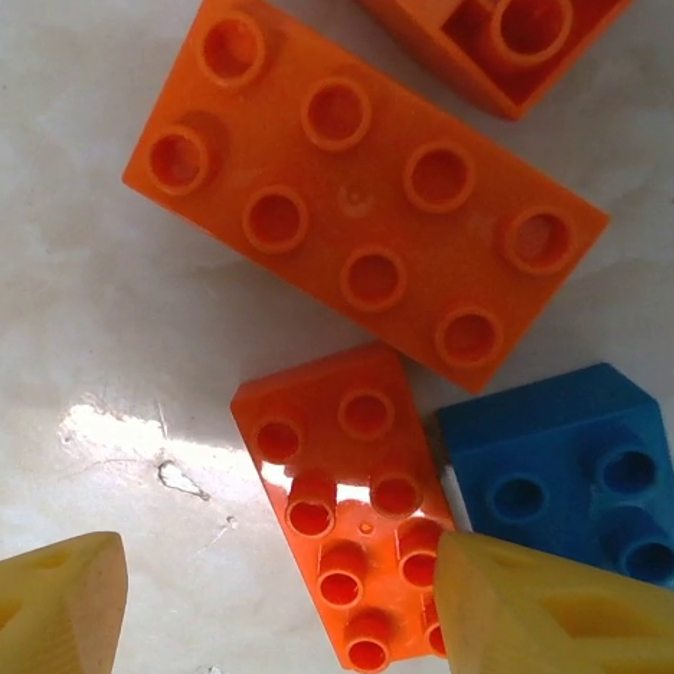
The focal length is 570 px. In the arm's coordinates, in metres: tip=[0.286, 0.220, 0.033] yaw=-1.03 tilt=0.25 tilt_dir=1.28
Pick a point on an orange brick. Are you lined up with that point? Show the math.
Orange brick: pixel (281, 144)
Spot straight below the gripper: (289, 526)
Error right in the picture: about 0.000 m
Error up in the picture: about 0.064 m
Picture right, in the arm's axes = (cos(yaw), sin(yaw)) = (cos(-1.03), sin(-1.03)) = (0.515, -0.857)
Picture up, in the arm's axes = (-sin(yaw), cos(yaw)) = (0.857, 0.515)
Move = error right * picture right + error up * picture up = 0.000 * (0.515, -0.857) + 0.064 * (0.857, 0.515) = (0.055, 0.033) m
Target = tip + move = (0.286, 0.220) + (0.055, 0.033) = (0.341, 0.253) m
Length of the move = sqrt(0.055^2 + 0.033^2) = 0.064 m
Lined up (within 0.02 m)? 0.064 >= 0.02, so no
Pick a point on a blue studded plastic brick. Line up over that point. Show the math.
Blue studded plastic brick: pixel (559, 458)
Spot straight below the gripper: (289, 526)
Error right in the picture: about 0.043 m
Error up in the picture: about 0.017 m
Picture right, in the arm's axes = (cos(yaw), sin(yaw)) = (cos(-1.03), sin(-1.03)) = (0.515, -0.857)
Picture up, in the arm's axes = (-sin(yaw), cos(yaw)) = (0.857, 0.515)
Move = error right * picture right + error up * picture up = 0.043 * (0.515, -0.857) + 0.017 * (0.857, 0.515) = (0.037, -0.028) m
Target = tip + move = (0.286, 0.220) + (0.037, -0.028) = (0.323, 0.192) m
Length of the move = sqrt(0.037^2 + (-0.028)^2) = 0.046 m
Already lined up (within 0.02 m)? 0.046 >= 0.02, so no
